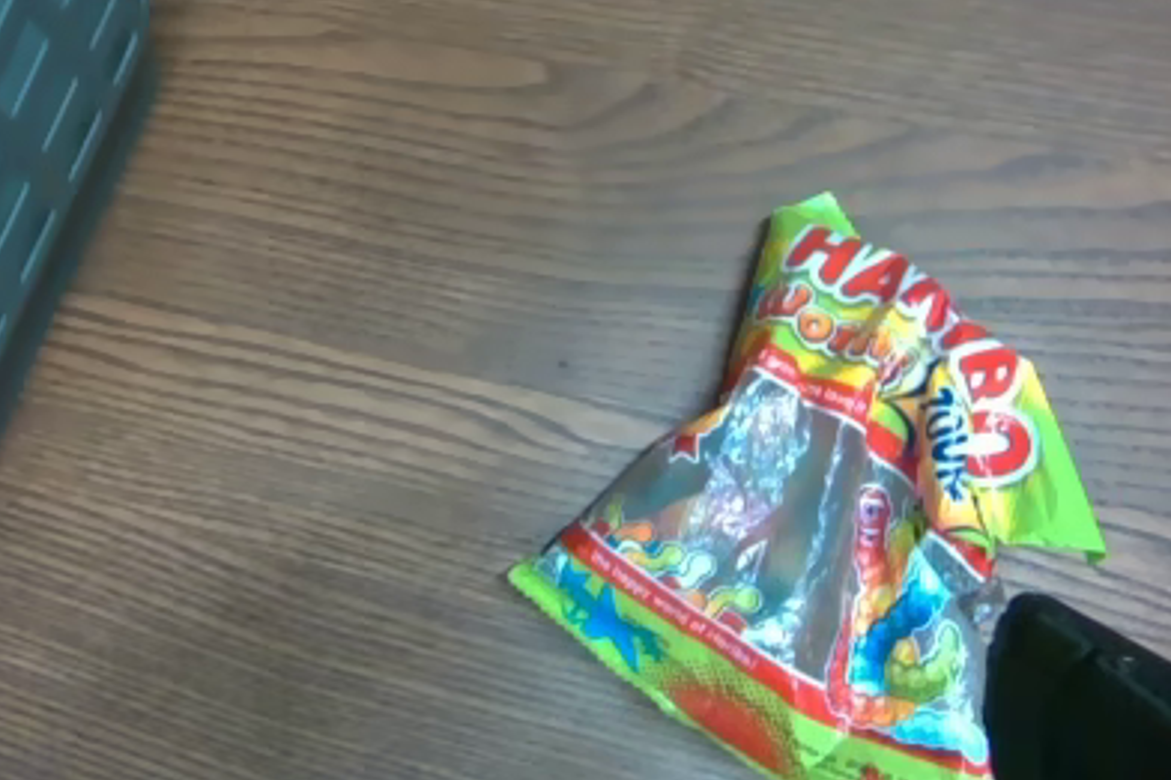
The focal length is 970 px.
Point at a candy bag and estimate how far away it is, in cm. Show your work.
Position in the image: (769, 575)
Edges: (725, 746), (1013, 353)
Size in the image = sqrt((1013 - 725)^2 + (746 - 353)^2) = 487 px
True size ≈ 13.5 cm
Depth = focal length * true size / size in the image = 970 * 13.5 / 487 = 26.9 cm
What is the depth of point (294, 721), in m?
0.300
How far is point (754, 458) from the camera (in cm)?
27.5
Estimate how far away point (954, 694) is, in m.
0.082
